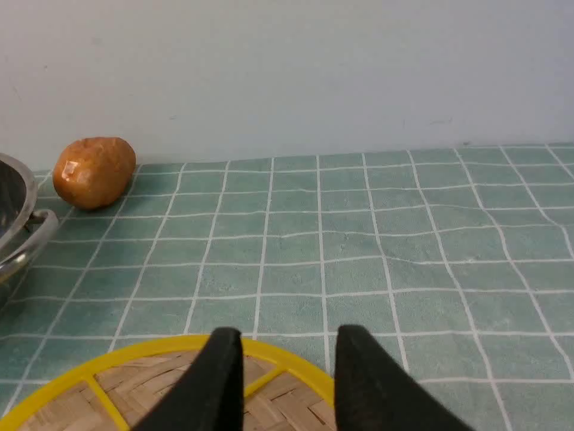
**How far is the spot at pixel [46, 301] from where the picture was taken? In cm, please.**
39.8 centimetres

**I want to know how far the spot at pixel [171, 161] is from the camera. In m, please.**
0.597 metres

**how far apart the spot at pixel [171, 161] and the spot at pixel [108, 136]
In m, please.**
0.072 metres

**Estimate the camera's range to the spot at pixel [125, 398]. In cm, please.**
30.1 centimetres

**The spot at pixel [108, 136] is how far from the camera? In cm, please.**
58.1 centimetres

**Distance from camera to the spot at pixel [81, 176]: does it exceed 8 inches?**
Yes

